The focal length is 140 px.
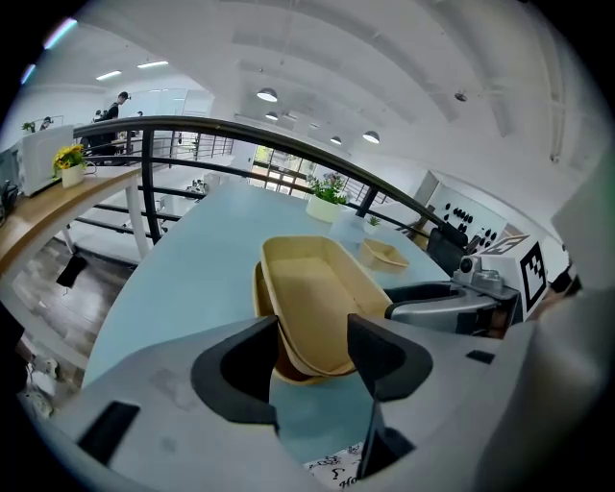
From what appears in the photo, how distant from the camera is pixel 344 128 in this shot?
4652mm

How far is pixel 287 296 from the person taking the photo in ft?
0.46

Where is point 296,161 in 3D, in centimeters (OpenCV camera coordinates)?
(-62.6, -354.2, 570.9)

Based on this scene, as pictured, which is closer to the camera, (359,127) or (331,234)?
(331,234)

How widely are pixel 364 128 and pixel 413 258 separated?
5943 millimetres

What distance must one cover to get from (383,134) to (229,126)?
601.5cm

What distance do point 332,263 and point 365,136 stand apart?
483.3 centimetres

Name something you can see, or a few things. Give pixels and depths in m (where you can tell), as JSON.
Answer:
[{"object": "top container", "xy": [307, 289], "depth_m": 0.148}, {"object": "bottom container", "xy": [258, 289]}]

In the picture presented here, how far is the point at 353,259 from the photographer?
0.498 feet

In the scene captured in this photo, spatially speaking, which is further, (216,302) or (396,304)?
(216,302)

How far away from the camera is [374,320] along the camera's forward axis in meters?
0.08

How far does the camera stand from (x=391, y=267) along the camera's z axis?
0.38 meters

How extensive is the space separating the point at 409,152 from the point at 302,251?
5.62m

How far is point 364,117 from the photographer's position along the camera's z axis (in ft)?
12.66

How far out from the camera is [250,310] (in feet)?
0.58

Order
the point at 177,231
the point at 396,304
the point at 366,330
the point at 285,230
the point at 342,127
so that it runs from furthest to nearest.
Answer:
the point at 342,127, the point at 285,230, the point at 177,231, the point at 396,304, the point at 366,330

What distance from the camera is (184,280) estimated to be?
0.17 metres

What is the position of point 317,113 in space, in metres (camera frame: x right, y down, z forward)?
(0.236, -4.783, 4.245)
